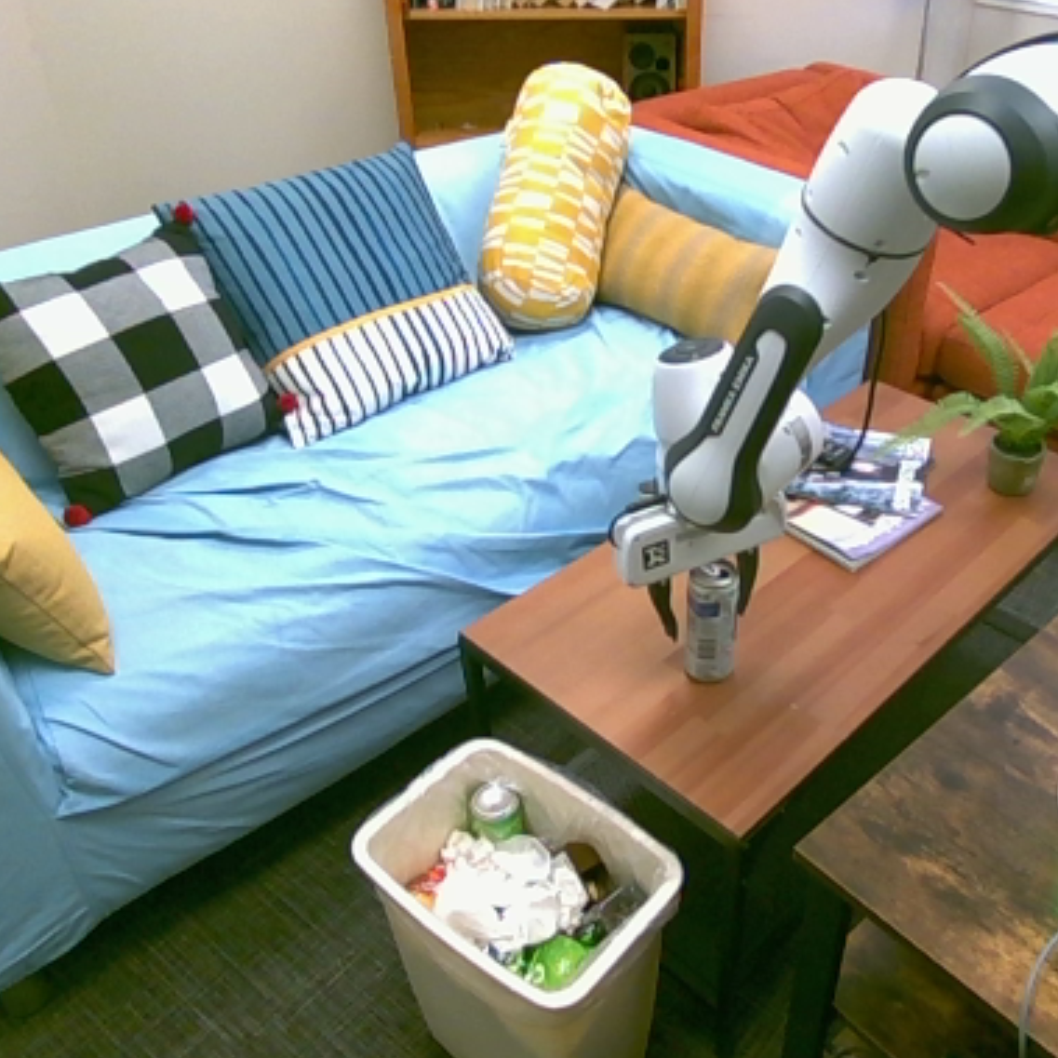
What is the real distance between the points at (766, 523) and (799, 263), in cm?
39.0
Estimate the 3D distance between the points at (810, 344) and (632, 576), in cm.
37.7
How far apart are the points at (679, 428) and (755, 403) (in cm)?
16.6
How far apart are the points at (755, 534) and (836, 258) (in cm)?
41.3
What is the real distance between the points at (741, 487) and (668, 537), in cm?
21.0
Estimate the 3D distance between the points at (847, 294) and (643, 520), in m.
0.37
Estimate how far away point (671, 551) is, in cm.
117.7
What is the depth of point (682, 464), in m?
1.00
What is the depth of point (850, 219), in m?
0.85
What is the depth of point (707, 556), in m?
1.20
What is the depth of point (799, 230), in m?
0.90
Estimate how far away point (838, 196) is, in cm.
85.2
